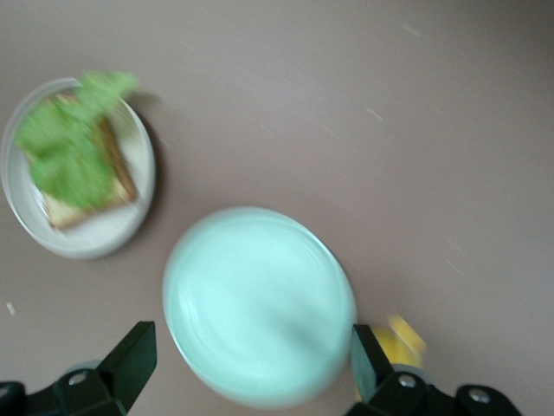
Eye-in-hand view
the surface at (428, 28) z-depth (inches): 13
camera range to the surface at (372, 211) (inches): 14
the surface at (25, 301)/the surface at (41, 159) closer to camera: surface at (41, 159)
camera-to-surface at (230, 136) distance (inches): 15
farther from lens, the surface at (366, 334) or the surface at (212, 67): surface at (212, 67)
